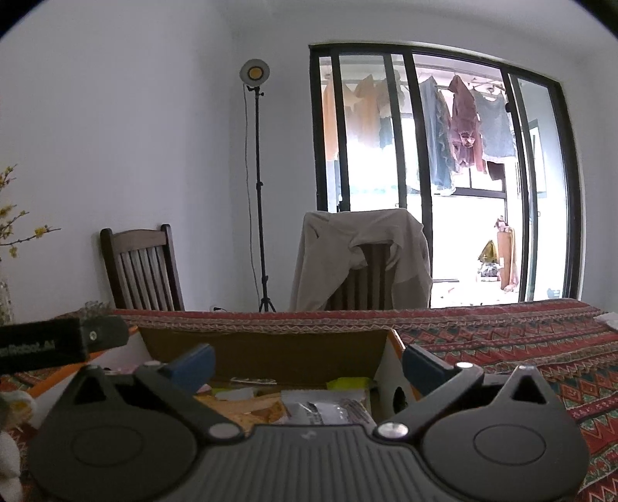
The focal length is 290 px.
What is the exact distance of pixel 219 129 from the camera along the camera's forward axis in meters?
1.631

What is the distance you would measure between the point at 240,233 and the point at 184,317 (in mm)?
1365

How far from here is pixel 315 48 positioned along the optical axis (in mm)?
1691

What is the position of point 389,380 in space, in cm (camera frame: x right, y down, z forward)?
(7.9, 10.1, 26.8)

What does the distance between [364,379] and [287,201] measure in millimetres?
1694

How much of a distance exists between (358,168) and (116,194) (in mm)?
1587

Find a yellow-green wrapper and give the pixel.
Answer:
(347,383)

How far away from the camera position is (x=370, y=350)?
12.28 inches

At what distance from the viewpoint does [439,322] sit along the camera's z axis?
0.496 metres

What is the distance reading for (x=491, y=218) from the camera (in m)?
3.206

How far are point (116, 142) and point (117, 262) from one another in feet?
1.438

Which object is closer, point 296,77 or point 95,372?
point 95,372

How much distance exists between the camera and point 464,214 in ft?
10.477

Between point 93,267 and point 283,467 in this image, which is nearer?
point 283,467

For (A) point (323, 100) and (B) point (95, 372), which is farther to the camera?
(A) point (323, 100)

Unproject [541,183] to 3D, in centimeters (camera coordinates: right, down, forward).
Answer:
(203.5, -84.4, 180.2)

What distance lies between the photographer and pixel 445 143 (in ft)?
7.049

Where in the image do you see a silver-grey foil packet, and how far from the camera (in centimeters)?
[328,411], 16.3 centimeters

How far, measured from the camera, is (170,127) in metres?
1.096
